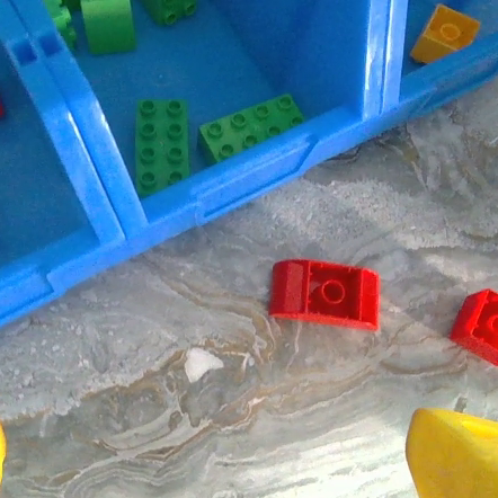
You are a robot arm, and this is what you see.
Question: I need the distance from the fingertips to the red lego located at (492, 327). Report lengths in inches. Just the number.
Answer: 8.8

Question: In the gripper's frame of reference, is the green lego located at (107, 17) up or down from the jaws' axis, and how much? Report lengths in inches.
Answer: up: 3.8

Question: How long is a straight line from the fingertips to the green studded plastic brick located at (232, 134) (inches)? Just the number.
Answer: 8.4

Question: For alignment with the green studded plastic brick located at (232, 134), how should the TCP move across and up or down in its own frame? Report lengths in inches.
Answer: right: 0.7, up: 1.2

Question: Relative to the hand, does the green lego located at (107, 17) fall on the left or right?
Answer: left

